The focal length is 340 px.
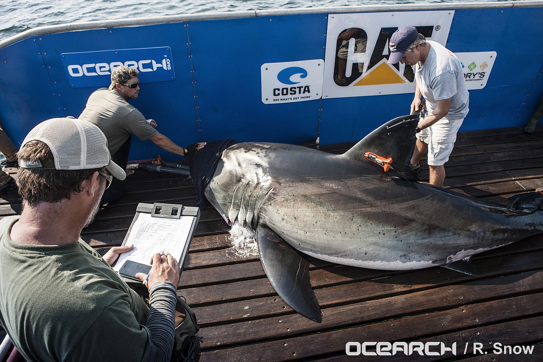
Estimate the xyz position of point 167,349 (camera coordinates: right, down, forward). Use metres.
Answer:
(-0.50, 0.80, 1.63)

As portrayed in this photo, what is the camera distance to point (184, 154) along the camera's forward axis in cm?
445

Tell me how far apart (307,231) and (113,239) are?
2220 mm

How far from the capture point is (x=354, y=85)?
516 centimetres

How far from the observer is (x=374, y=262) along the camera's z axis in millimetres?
3297

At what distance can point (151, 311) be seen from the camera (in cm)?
174

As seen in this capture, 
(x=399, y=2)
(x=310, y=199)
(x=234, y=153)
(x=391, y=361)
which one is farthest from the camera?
(x=399, y=2)

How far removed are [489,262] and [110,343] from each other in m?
3.53

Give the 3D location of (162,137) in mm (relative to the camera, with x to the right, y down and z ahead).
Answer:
(-1443, -576, 4551)

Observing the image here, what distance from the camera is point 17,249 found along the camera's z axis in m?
1.35

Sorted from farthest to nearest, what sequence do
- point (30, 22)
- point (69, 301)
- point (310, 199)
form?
point (30, 22) → point (310, 199) → point (69, 301)

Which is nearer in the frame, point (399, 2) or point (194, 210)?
point (194, 210)

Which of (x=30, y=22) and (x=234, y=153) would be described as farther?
(x=30, y=22)

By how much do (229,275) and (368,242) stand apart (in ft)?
4.54

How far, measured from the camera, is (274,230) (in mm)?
3504

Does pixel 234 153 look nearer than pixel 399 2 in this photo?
Yes

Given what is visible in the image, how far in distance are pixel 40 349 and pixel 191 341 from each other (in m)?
0.90

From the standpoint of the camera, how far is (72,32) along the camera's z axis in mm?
4176

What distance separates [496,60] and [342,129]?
2519 millimetres

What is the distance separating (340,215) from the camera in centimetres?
332

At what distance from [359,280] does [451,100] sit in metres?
2.28

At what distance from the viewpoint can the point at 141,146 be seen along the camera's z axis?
5.24 metres

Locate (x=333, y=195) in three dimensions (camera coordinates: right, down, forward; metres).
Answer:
(0.61, 0.14, 3.38)
